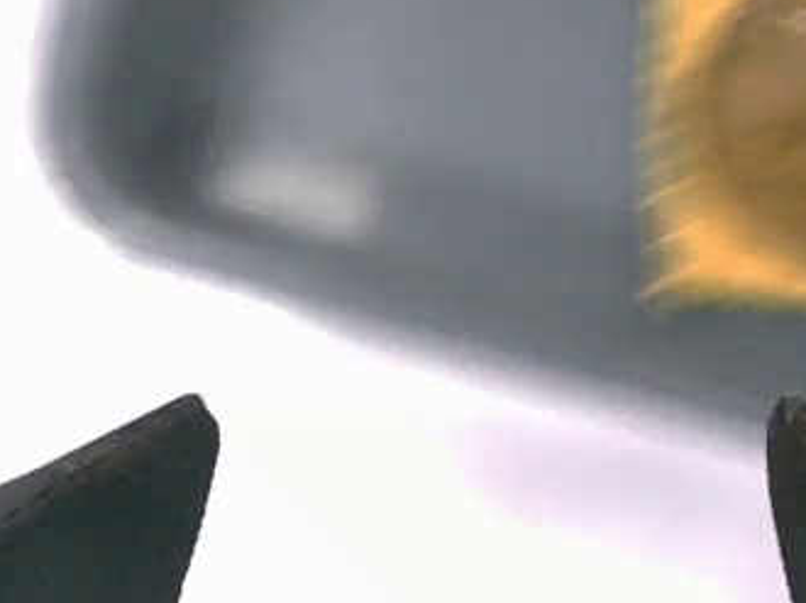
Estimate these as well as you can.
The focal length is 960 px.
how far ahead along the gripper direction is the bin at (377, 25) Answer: 0.321 meters
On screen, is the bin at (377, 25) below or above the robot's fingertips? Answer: Above
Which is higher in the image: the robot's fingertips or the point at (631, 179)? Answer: The point at (631, 179)
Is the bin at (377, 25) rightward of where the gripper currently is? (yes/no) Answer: No
